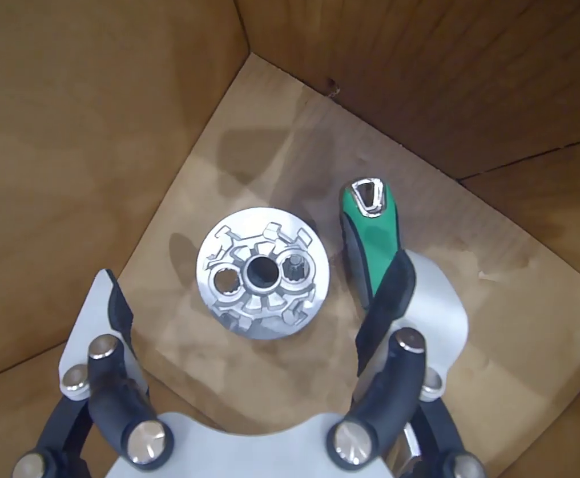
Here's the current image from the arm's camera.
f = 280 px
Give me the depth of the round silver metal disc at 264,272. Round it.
12 centimeters
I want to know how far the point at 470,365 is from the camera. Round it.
18 centimeters
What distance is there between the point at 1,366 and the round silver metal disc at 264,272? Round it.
14 centimeters
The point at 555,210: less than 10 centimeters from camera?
no
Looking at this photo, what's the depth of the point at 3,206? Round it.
8 centimeters
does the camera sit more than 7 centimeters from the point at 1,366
yes
